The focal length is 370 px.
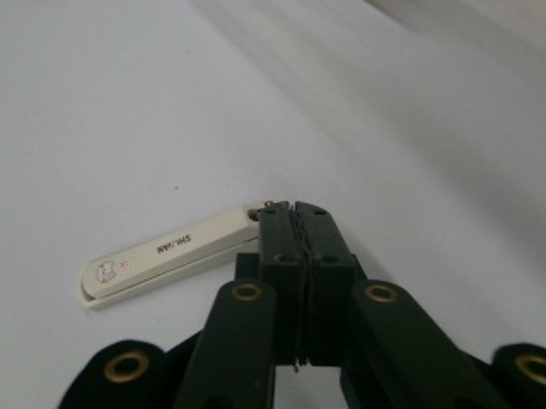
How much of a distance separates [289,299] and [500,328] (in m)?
0.075

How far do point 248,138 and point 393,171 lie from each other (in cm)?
5.6

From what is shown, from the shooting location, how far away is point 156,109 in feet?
0.518

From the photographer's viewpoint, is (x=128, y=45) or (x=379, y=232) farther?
(x=128, y=45)

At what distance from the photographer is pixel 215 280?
0.125 m

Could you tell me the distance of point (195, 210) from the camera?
0.445 feet

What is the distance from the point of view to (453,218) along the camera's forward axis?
127mm

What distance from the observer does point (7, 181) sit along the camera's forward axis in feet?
0.483

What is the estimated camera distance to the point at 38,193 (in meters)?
0.144

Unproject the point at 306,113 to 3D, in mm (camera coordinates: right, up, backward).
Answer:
(13, 37, -151)

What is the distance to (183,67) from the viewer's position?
0.168 meters

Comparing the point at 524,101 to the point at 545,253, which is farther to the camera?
the point at 524,101

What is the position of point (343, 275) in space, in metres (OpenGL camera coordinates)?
(0.014, -0.014, -0.074)

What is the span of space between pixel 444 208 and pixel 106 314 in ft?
0.394

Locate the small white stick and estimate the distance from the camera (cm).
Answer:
(168, 256), 12.5 cm

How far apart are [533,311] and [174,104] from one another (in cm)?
14.8

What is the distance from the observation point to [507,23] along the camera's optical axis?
164 millimetres

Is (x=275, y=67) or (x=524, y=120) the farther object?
(x=275, y=67)
